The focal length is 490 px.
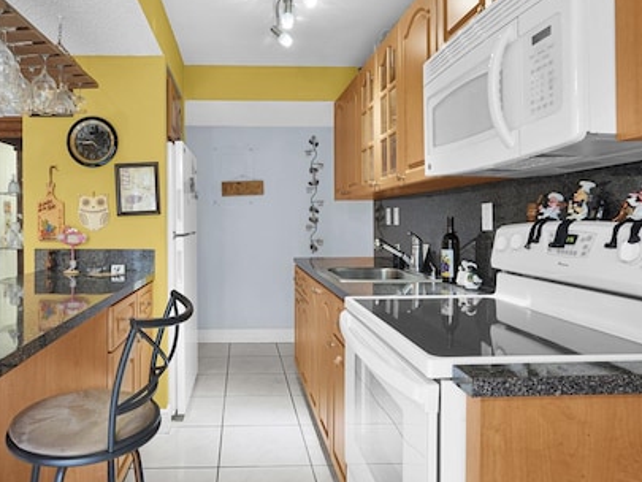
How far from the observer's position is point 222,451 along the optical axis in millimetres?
2515

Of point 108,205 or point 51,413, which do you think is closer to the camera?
point 51,413

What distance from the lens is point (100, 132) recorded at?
271 cm

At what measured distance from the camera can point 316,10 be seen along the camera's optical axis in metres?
3.00

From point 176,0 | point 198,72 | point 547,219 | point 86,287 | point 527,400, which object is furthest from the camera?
point 198,72

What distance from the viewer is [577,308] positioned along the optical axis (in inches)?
57.4

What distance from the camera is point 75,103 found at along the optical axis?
2.07 meters

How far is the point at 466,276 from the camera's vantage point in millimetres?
2190

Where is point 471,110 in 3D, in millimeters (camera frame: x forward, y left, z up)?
(1483, -430, 386)

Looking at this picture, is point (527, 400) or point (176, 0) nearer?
point (527, 400)

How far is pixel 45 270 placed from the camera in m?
2.67

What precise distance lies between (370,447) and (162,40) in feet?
7.97

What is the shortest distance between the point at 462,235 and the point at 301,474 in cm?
137

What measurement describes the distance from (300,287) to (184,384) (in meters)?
1.00

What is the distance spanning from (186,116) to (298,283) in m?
1.78

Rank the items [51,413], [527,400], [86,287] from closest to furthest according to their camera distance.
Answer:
[527,400]
[51,413]
[86,287]

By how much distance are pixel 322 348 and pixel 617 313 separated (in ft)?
4.65

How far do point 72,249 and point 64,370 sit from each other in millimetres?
1170

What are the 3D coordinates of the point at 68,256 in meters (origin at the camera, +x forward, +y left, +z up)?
(2.70, 1.50, -0.09)

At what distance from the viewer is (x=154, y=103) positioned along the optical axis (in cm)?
278

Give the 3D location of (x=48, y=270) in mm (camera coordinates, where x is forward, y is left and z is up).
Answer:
(2678, 1614, -177)

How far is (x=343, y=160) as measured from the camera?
3629 mm

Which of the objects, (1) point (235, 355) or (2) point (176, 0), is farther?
(1) point (235, 355)
